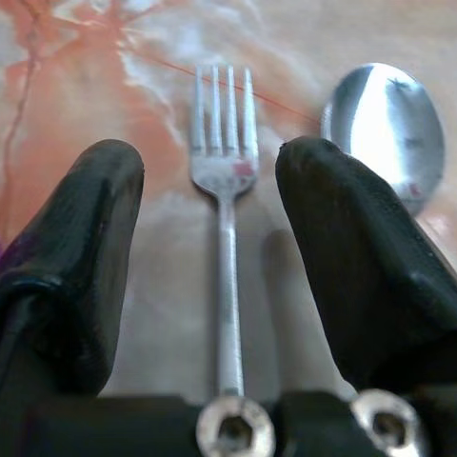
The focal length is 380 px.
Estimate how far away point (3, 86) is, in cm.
16.7
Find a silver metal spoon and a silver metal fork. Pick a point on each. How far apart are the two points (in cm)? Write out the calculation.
Silver metal spoon: at (386, 129), depth ≈ 11.9 cm
Silver metal fork: at (225, 238), depth ≈ 11.2 cm
Offset in the image plane ≈ 6.1 cm
Depth offset = 11.9 − 11.2 = 0.7 cm
Total distance = √(offset in the image plane² + depth offset²) = √(6.1² + 0.7²) = 6.1 cm
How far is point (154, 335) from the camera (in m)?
0.097
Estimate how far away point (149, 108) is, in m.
0.152
